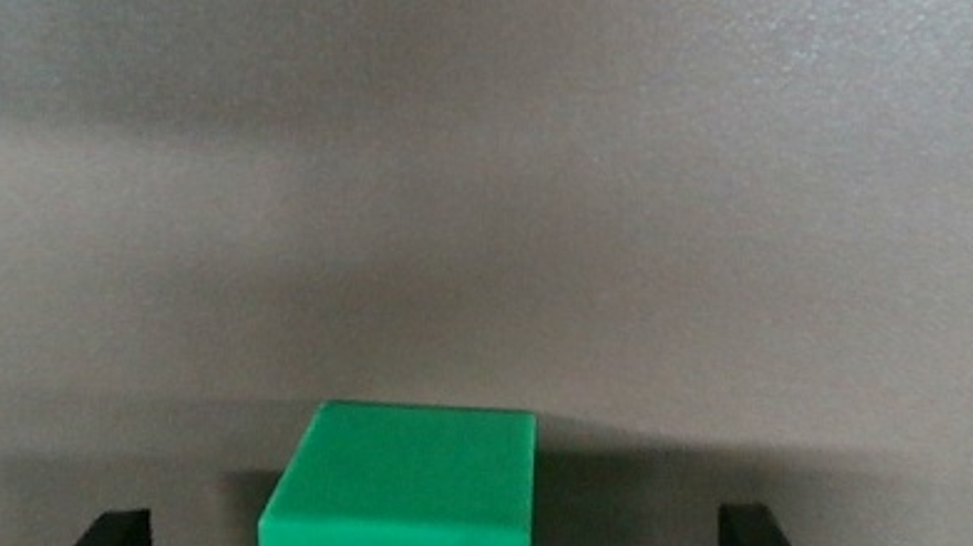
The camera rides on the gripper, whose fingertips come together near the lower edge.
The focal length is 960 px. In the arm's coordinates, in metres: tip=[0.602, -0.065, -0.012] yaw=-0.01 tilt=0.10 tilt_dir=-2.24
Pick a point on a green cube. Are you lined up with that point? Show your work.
Green cube: at (398, 519)
Going straight down, the gripper lands at: (437, 524)
Gap right in the image ≈ 0.000 m
Gap up in the image ≈ 0.023 m
Image right, in the arm's axes = (cos(yaw), sin(yaw)) = (cos(-0.01), sin(-0.01)) = (1.000, -0.010)
Image up, in the arm's axes = (-sin(yaw), cos(yaw)) = (0.010, 1.000)
Move = gap right · image right + gap up · image up = 0.000 · (1.000, -0.010) + 0.023 · (0.010, 1.000) = (0.000, 0.023) m
Goal = tip + move = (0.602, -0.065) + (0.000, 0.023) = (0.602, -0.042) m
Distance to move = √(0.000² + 0.023²) = 0.023 m
Lined up (within 0.02 m)? 0.023 ≥ 0.02, so no
